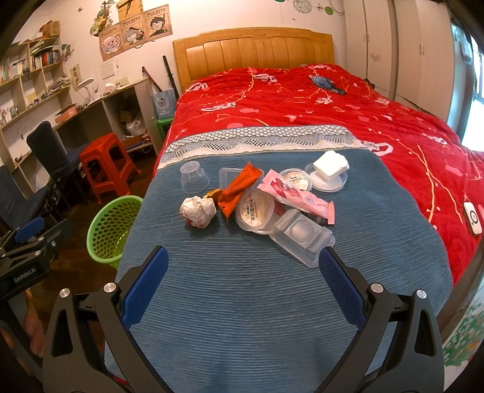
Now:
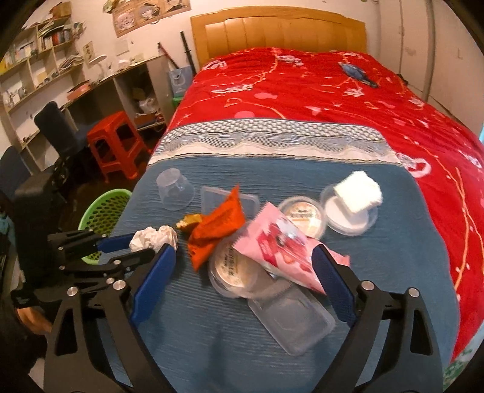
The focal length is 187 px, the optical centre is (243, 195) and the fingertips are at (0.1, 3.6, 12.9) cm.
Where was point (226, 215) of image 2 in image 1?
[245, 177]
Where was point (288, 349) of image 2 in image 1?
[306, 261]
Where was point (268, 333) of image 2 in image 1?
[289, 254]
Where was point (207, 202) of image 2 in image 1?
[224, 181]
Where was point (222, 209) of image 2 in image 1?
[241, 176]
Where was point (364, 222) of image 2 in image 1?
[339, 184]
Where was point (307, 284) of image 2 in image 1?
[307, 210]
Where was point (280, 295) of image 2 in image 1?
[291, 219]
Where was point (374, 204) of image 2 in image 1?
[343, 168]
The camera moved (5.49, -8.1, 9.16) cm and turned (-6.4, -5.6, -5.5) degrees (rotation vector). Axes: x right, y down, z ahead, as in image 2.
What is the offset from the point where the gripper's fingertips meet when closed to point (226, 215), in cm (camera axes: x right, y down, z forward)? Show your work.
Same point in image 1: (245, 177)
Lens distortion: small
With the camera's turn undone = (245, 177) rotated by (6.4, 5.6, 5.5) degrees = (266, 157)
Disparity in y = 157 - 215 = -58 px
Pixels from centre = 157 - 195 = -38 px
Depth = (focal length * move down - pixels from centre * move ahead) / disparity = (187 * (-8.1) - (-38) * 9.16) / (-58) = (-1514.7 - (-348.08)) / (-58) = -1166.62 / (-58) = 20.1 cm
Right of the camera = (x - centre x) * depth / focal length = (226 - 243) * 20.1 / 187 = -1.8 cm
Down from the camera = (y - centre y) * depth / focal length = (215 - 195) * 20.1 / 187 = 2.1 cm
From the fingertips = (right, down, depth) - fingertips = (-1.8, 2.1, 20.1) - (0.1, 3.6, 12.9) = (-1.9, -1.5, 7.2) cm
Between the fingers? no
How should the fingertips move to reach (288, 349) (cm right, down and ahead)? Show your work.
Same point in image 1: (306, 261)
Lens distortion: too large to triangulate
Depth by eye: about 13.4 cm
Right of the camera: about 4.4 cm
Down from the camera: about 15.3 cm
From the fingertips = (right, down, depth) - fingertips = (4.4, 15.3, 13.4) - (0.1, 3.6, 12.9) = (4.3, 11.7, 0.5) cm
Between the fingers? no
